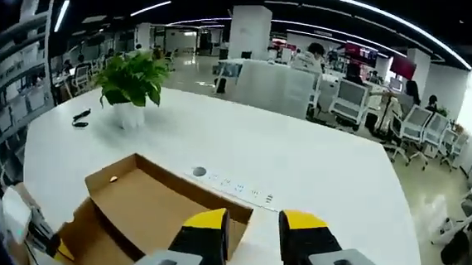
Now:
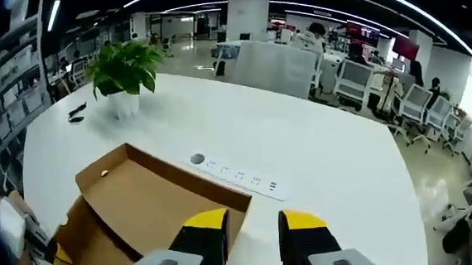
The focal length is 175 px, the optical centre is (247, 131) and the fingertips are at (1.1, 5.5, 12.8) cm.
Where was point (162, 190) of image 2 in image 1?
[167, 199]
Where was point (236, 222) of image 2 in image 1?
[237, 231]
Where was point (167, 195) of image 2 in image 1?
[173, 202]
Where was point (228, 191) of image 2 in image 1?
[228, 203]
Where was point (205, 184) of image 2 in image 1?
[207, 194]
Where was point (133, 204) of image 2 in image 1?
[141, 208]
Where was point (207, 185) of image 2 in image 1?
[208, 196]
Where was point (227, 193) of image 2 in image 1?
[227, 204]
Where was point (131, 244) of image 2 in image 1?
[137, 245]
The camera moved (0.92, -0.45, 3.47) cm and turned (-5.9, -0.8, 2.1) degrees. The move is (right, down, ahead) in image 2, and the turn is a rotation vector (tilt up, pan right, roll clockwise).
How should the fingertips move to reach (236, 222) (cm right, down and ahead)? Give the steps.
Same point in image 1: (237, 231)
Lens distortion: too large to triangulate
Depth ≈ 25.3 cm
Right of the camera ≈ -1.8 cm
Down from the camera ≈ 14.5 cm
From the fingertips = (right, down, depth) - fingertips = (-1.8, 14.5, 25.3) - (1.1, 5.5, 12.8) = (-2.9, 9.0, 12.5) cm
If I closed now, would that point be between the fingertips? no
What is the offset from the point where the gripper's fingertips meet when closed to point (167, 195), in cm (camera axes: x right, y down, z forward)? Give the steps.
Same point in image 1: (173, 202)
Lens distortion: noticeable, but triangulation still works here
Without the rotation = (173, 202) rotated by (5.9, 0.8, -2.1) degrees = (181, 184)
Shift in x = 181 - 167 = 14 px
Pixels from centre = 181 - 247 = -66 px
Depth = (focal length × move right - pixels from centre × move ahead) / shift = (175 × 0.92 - (-66) × 3.47) / 14 = (161 - (-229.02)) / 14 = 390.02 / 14 = 27.9 cm
Right of the camera ≈ -14.6 cm
Down from the camera ≈ 11.7 cm
From the fingertips = (right, down, depth) - fingertips = (-14.6, 11.7, 27.9) - (1.1, 5.5, 12.8) = (-15.7, 6.2, 15.1) cm
If I closed now, would that point be between the fingertips? no
